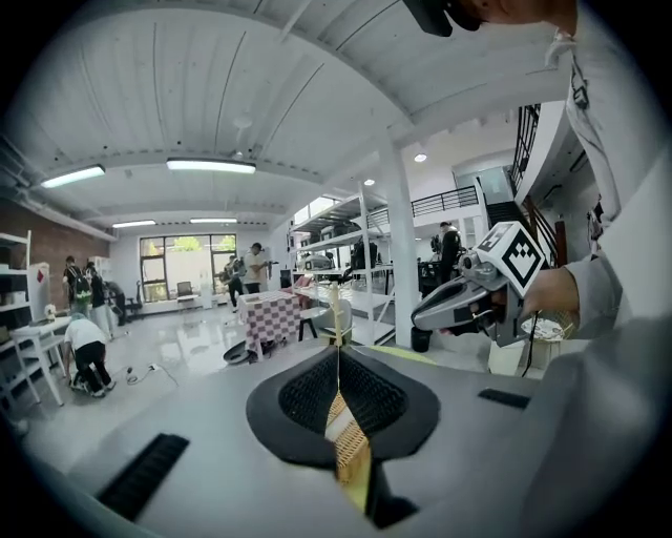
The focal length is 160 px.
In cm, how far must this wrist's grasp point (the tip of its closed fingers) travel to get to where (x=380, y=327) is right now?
220.2

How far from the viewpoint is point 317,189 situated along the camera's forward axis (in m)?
3.097

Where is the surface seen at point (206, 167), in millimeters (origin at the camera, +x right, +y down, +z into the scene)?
(-1660, -1283, 1487)

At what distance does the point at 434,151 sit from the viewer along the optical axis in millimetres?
5110

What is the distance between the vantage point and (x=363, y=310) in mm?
1703

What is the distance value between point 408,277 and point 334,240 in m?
1.018

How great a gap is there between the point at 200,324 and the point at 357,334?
3543mm

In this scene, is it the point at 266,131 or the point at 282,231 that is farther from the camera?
the point at 282,231

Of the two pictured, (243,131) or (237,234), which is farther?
(237,234)

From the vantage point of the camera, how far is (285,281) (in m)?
5.501

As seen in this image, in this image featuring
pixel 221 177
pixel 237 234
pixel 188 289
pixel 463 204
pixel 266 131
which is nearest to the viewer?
pixel 266 131

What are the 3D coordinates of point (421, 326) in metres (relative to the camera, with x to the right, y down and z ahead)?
(0.122, 0.084, 0.203)

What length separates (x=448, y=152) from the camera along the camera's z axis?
503.8 centimetres

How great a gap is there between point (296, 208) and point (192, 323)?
12.546 ft

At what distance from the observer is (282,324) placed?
5.716 ft

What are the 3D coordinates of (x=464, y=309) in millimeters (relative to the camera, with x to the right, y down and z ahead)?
(166, 54, 168)

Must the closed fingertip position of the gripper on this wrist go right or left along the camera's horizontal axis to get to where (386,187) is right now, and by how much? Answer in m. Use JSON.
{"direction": "right", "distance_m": 0.632}

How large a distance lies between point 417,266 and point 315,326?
1.404 metres

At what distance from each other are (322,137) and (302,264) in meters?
2.046

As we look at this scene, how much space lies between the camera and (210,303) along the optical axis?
4265 mm

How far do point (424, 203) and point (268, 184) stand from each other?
672.1cm

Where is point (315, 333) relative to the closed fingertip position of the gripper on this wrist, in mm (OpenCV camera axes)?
(-202, 575, 1321)

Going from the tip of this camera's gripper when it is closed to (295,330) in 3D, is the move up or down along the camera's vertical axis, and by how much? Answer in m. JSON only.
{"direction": "down", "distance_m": 0.721}

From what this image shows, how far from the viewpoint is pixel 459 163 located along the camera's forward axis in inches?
224.07

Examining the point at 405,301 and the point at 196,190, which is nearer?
the point at 405,301

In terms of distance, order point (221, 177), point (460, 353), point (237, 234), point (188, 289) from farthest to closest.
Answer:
1. point (237, 234)
2. point (188, 289)
3. point (221, 177)
4. point (460, 353)

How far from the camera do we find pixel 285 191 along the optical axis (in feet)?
11.161
